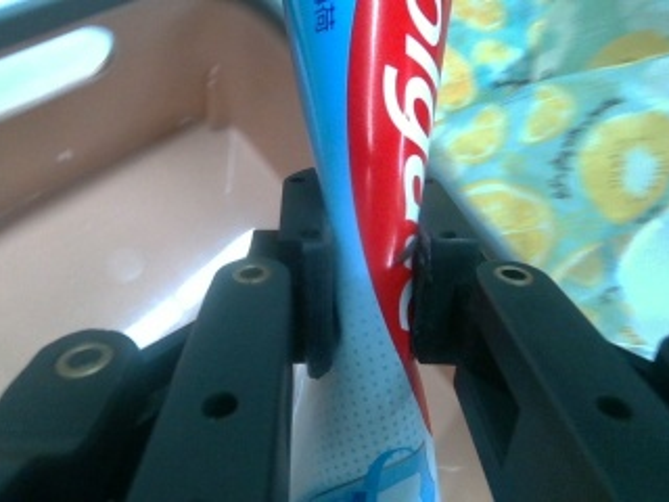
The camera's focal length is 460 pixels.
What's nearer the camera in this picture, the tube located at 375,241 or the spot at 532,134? The tube located at 375,241.
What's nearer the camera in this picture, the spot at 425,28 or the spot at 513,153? The spot at 425,28.
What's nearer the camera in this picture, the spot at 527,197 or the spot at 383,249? The spot at 383,249.
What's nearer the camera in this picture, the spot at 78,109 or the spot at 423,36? The spot at 423,36.
